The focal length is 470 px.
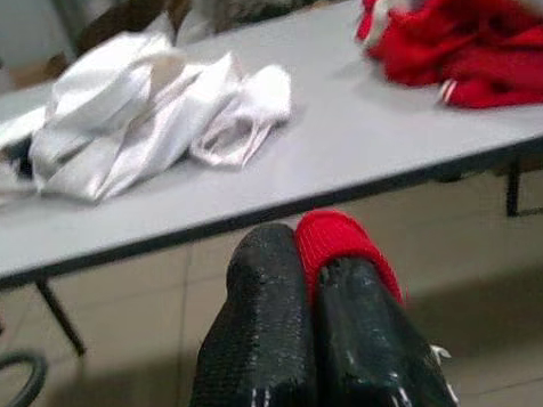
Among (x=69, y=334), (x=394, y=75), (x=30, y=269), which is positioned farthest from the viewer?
(x=69, y=334)

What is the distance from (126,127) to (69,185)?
70 mm

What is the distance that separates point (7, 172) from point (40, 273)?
0.137 m

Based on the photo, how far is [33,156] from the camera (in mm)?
398

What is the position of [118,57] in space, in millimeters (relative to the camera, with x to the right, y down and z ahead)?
(-148, -140, 448)

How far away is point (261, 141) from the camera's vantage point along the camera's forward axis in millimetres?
420

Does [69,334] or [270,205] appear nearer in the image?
[270,205]

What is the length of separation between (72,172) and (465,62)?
354mm

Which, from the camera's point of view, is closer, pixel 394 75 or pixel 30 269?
pixel 30 269

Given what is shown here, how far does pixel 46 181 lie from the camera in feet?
1.319

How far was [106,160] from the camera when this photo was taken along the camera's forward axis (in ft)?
1.330

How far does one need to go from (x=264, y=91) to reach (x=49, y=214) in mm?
227

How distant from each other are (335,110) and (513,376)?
0.764 metres

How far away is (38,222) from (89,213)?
4.6 cm

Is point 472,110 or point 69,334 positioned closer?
point 472,110

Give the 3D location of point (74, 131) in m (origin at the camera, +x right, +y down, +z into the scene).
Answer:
(-0.172, -0.062, 0.404)

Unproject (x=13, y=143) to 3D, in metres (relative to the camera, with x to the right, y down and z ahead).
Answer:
(-0.228, -0.053, 0.407)

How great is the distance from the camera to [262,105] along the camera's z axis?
0.441 metres

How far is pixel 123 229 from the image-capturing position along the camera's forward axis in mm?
344

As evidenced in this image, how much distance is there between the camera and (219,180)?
1.235 ft

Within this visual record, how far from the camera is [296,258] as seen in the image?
7.6 centimetres

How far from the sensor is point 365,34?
2.029 ft

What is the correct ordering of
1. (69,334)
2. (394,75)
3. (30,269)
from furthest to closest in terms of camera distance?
(69,334)
(394,75)
(30,269)
